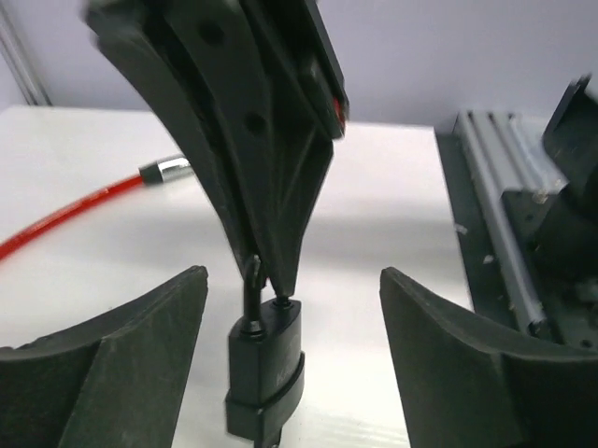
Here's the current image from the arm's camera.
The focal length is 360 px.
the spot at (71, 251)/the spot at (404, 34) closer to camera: the spot at (71, 251)
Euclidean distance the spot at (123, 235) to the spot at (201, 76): 0.290 m
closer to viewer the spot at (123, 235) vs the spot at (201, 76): the spot at (201, 76)
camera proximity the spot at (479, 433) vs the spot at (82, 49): the spot at (479, 433)
